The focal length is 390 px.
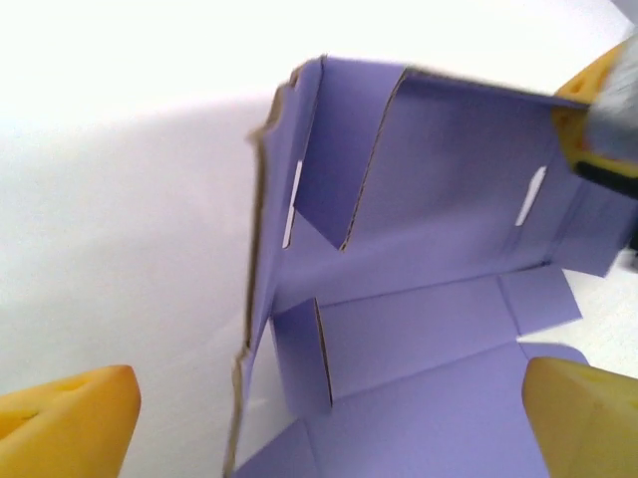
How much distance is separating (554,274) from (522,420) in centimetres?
10.2

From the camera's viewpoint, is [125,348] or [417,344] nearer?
[125,348]

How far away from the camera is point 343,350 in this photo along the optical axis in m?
0.183

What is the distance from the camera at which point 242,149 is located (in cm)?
22.0

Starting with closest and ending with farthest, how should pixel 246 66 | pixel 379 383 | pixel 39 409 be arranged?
pixel 39 409 < pixel 379 383 < pixel 246 66

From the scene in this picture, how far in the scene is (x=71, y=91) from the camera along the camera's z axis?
201mm

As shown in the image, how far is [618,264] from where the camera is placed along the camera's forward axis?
0.284m

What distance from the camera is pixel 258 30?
269 mm

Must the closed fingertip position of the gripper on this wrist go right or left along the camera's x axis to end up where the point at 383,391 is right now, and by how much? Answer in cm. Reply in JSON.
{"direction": "right", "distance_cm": 2.9}

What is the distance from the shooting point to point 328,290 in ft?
0.622

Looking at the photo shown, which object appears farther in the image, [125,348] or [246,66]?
[246,66]

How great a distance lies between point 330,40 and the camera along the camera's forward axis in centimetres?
29.0

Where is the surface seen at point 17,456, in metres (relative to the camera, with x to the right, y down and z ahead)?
(-0.047, 0.034, 0.060)

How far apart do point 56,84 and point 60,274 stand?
10.6 centimetres

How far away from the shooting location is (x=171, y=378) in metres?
0.159

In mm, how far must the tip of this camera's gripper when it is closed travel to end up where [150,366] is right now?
97

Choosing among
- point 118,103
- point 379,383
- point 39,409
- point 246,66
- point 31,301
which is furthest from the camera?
point 246,66

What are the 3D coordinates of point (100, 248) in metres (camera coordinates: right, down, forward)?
(-0.096, 0.004, 0.172)

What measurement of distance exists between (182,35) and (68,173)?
4.74 inches

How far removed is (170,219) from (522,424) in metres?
0.203

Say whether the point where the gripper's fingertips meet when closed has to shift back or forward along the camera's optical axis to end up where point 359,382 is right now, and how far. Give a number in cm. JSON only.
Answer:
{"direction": "forward", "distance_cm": 8.6}

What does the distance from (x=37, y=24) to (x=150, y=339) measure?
0.613ft

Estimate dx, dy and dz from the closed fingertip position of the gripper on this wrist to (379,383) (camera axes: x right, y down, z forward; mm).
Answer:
(27, 33, 89)

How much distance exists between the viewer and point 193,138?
0.213 meters

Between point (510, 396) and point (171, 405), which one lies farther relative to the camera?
point (510, 396)

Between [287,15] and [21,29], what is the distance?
167mm

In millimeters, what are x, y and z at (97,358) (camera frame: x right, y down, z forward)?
(-87, 47, 153)
